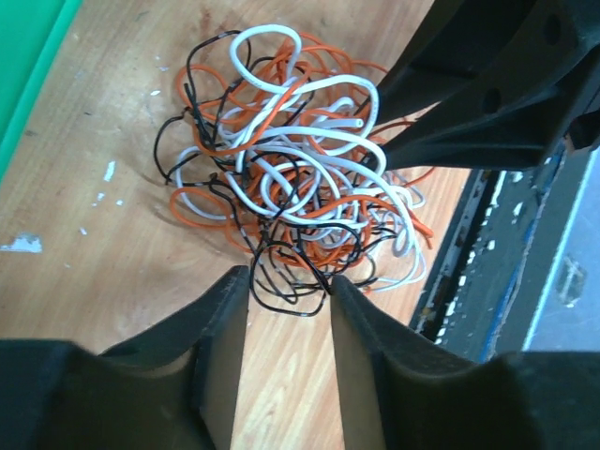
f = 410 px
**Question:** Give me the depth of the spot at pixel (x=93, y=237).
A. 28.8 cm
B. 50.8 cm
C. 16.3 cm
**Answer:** C.

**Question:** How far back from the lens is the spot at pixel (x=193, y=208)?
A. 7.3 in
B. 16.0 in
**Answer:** A.

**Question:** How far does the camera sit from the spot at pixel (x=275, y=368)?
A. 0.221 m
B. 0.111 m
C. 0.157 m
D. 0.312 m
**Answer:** A.

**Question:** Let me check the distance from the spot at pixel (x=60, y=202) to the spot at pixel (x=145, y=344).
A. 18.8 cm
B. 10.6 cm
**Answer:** B.

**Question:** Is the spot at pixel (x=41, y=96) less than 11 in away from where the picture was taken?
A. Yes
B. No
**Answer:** A.

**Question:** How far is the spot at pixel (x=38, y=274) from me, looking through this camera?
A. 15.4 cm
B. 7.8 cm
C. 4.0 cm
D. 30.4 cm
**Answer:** A.

